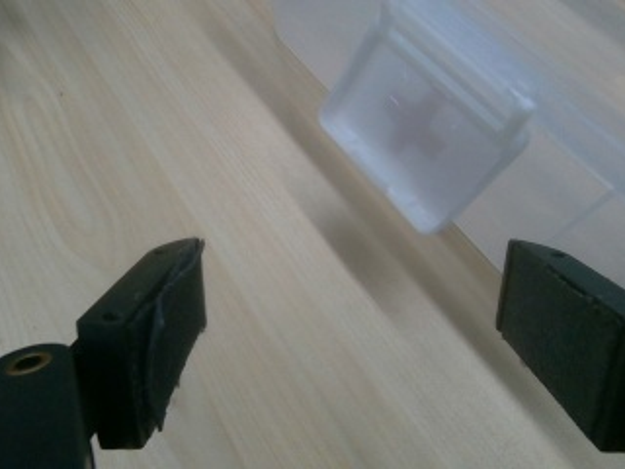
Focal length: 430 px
Query: What's the range from the camera to point (532, 354)? In mm, please.
Result: About 88 mm.
Query: How much distance separates the camera from point (106, 210)? In mm, please.
Result: About 216 mm.
Query: Report the depth value at point (522, 174). In mm, please.
Result: About 179 mm.
Query: what's the real distance point (305, 337) to point (293, 219)
In mm, please.
Result: About 58 mm.
